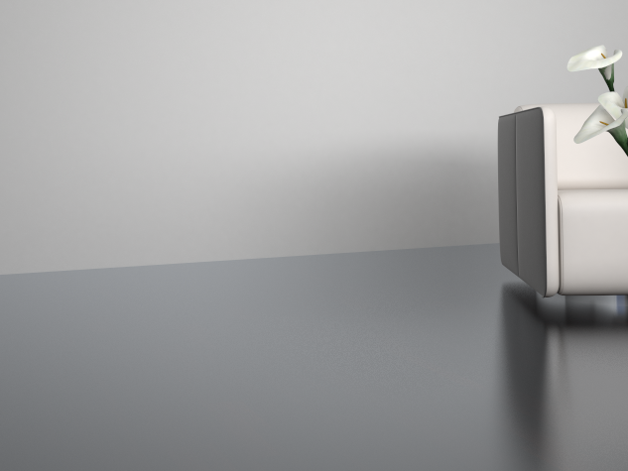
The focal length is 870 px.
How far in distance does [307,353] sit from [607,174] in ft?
5.13

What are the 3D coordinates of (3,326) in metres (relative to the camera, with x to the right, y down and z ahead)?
(-0.94, 0.27, 2.77)

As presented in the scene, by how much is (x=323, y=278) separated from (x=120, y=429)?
1.98 metres

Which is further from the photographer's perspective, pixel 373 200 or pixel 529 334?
pixel 373 200

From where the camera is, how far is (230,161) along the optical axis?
4.28m

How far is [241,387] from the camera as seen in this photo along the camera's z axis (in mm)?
2018

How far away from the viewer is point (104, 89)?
4.03 metres

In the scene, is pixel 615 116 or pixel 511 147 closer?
pixel 615 116

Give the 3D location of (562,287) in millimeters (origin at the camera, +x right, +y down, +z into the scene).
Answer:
(785, 163, 2776)

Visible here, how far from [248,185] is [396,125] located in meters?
0.87

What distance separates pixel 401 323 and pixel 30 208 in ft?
6.63

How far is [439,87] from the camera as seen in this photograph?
15.3 feet

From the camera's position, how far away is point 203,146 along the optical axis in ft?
13.9

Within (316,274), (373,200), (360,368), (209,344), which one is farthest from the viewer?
(373,200)

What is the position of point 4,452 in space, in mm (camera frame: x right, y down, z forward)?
(-541, 375, 1627)

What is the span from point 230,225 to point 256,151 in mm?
385

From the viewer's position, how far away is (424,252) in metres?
4.51

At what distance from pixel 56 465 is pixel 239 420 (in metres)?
0.36

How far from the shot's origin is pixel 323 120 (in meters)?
4.44

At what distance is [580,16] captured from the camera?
196 inches

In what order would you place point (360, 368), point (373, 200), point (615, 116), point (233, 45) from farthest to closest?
point (373, 200) → point (233, 45) → point (360, 368) → point (615, 116)

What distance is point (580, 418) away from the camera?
68.0 inches

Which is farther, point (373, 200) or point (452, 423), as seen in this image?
point (373, 200)
